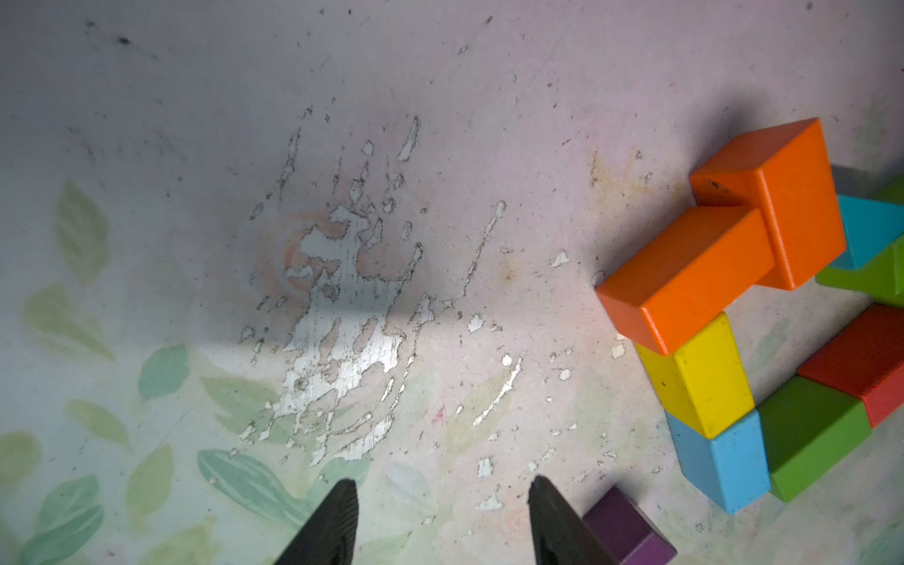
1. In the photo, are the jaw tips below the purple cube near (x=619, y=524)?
no
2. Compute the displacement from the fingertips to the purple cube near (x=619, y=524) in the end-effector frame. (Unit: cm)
9.7 right, 9.7 down and 4.0 forward
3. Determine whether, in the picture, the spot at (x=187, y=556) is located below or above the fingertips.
below
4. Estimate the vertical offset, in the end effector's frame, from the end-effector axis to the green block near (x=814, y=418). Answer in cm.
5.2 down
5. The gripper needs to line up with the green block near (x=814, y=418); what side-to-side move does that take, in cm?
21.1 right
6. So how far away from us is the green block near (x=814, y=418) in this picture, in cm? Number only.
17.9
